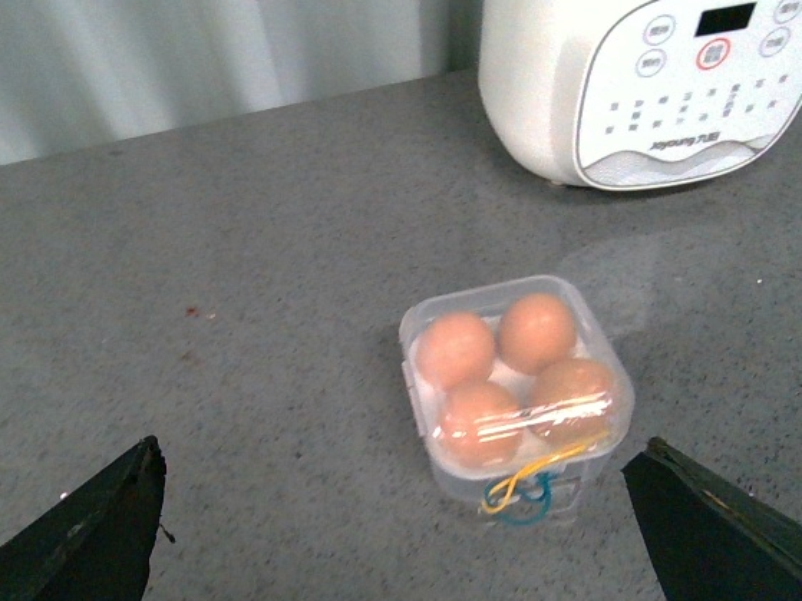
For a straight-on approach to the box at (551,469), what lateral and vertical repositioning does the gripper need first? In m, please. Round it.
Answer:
For a straight-on approach to the box at (551,469), shift the end effector 0.09 meters to the right and 0.12 meters down.
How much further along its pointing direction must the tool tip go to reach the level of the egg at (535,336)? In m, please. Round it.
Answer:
Along the gripper's pointing direction, the egg at (535,336) lies ahead of the fingertips by 0.18 meters.
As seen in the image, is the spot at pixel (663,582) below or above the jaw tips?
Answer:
In the image, the spot at pixel (663,582) is below the jaw tips.
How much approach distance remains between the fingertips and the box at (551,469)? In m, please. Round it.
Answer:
Ignoring sideways offset, the box at (551,469) is ahead of the fingertips along the approach axis by 0.12 meters.
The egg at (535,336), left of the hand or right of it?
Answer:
From the hand's current position, the egg at (535,336) is to the right.
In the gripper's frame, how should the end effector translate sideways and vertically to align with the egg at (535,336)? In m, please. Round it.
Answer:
The alignment correction needed for the egg at (535,336) in gripper coordinates is 0.09 meters to the right and 0.08 meters down.
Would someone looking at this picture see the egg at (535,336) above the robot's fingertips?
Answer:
Yes.
